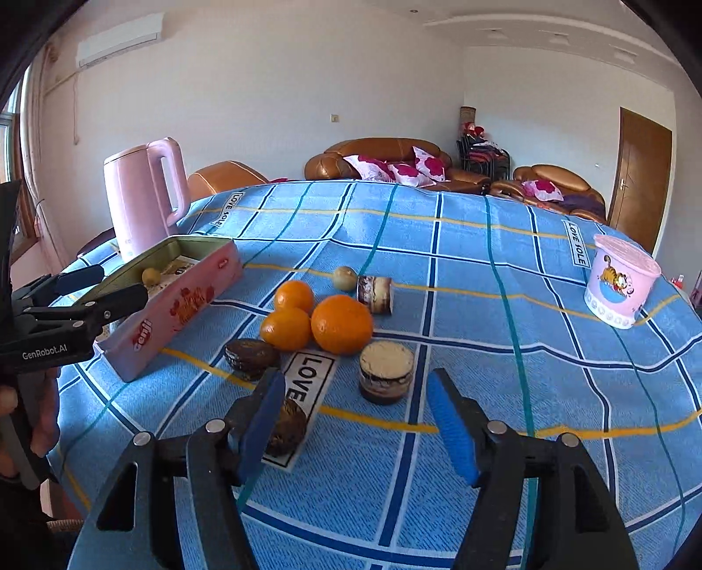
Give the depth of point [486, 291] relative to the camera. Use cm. The distance from the camera to point [486, 291] comes out to 26 cm.
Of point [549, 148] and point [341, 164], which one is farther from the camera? In this photo, of point [341, 164] and point [549, 148], the more distant one is point [549, 148].
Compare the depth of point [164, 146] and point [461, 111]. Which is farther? Comparing how far point [164, 146] and point [461, 111] are from the camera, the farther is point [461, 111].
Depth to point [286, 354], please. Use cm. Point [286, 354] lies at roughly 20 cm from the camera.
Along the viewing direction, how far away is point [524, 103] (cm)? The camera is separated from point [524, 103] by 251 cm.
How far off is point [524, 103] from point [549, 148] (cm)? Going straight from point [549, 148] to point [524, 103] covers 78 cm.
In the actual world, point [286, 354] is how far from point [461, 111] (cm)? Point [461, 111] lies at a distance from point [286, 354] of about 477 cm.
